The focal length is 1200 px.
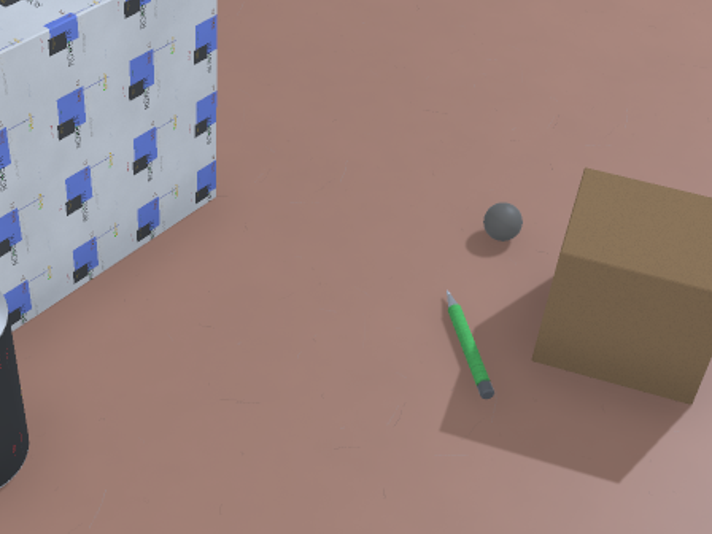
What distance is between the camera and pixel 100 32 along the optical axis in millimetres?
672

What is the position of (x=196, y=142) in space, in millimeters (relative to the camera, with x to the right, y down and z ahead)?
(-106, -83, 795)

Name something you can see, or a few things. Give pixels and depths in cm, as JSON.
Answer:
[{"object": "ball", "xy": [503, 221], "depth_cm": 81.7}, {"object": "pen", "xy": [469, 348], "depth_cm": 74.2}]

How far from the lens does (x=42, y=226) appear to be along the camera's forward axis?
0.708 metres

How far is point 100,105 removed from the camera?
0.700 metres

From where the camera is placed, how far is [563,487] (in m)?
0.678

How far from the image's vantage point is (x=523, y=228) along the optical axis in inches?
33.39

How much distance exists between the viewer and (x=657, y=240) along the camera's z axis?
705 millimetres

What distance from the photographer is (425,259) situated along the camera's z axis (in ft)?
2.671

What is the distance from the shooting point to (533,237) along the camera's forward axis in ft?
2.760
